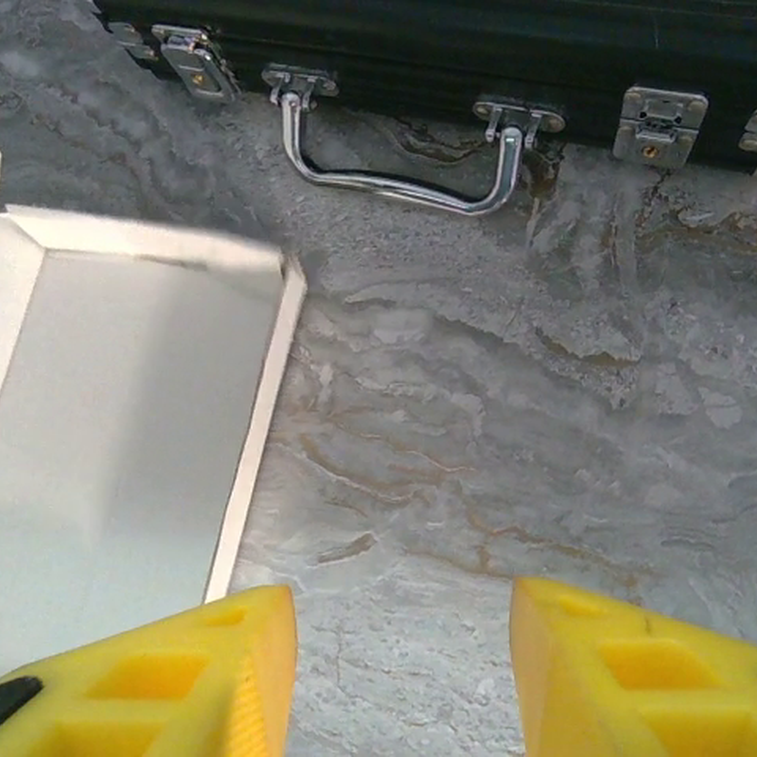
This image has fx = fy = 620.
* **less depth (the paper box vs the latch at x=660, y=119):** latch
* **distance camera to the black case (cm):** 19.0
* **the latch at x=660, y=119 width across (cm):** 2.7
